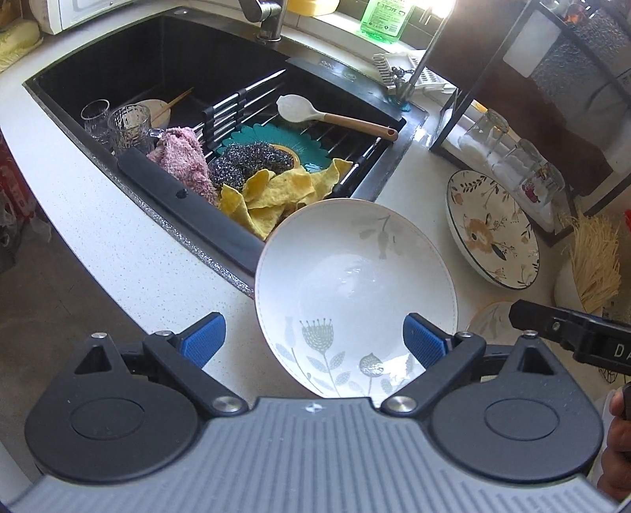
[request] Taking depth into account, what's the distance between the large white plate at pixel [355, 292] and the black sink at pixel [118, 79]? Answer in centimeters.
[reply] I get 71.6 cm.
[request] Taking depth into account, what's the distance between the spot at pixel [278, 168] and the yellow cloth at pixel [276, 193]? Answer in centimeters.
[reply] I get 5.0 cm.
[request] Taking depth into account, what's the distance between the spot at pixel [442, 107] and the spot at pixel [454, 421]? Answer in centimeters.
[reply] I get 60.4 cm.
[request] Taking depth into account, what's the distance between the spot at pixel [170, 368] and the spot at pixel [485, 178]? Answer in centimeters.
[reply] I get 44.6 cm.
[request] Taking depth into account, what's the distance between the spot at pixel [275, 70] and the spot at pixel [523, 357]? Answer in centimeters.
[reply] I get 52.1 cm.
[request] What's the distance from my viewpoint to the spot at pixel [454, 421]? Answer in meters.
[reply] Estimated at 0.049 m.
